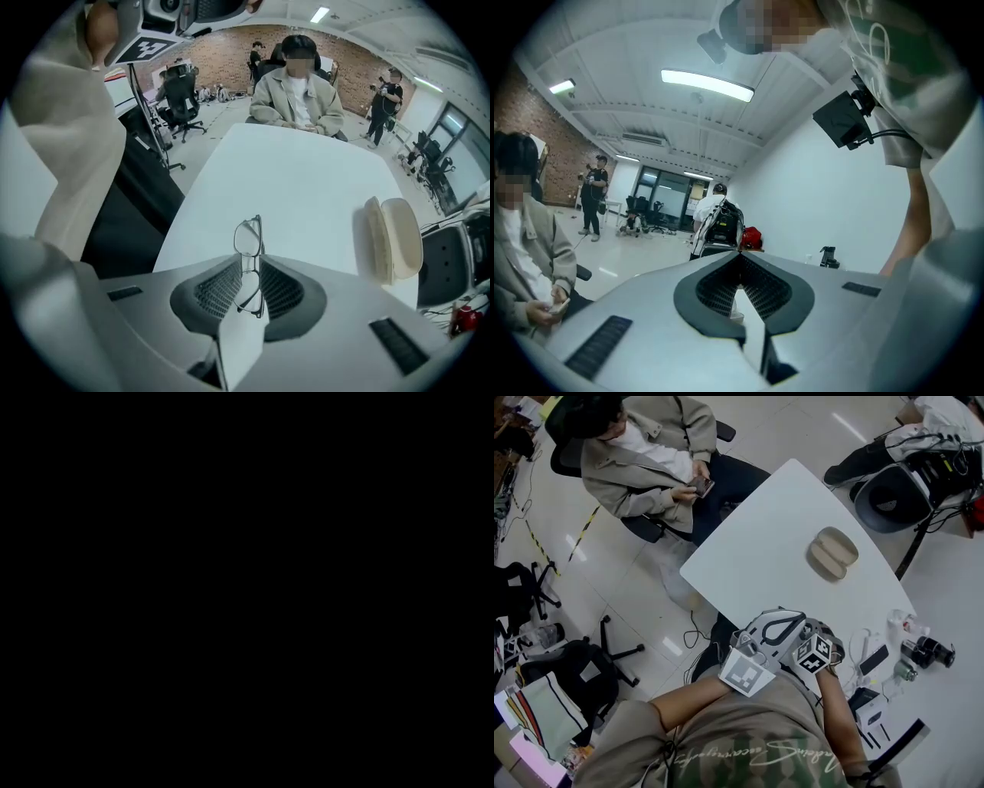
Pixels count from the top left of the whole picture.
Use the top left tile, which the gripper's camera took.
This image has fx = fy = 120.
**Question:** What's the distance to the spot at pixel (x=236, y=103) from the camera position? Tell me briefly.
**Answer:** About 250.2 centimeters from the camera.

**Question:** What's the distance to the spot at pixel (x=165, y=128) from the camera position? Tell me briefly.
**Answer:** About 193.0 centimeters from the camera.

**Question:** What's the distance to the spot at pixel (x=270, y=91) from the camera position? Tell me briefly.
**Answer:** About 53.1 centimeters from the camera.

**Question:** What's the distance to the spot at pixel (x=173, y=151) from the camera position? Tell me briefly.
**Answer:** About 152.4 centimeters from the camera.

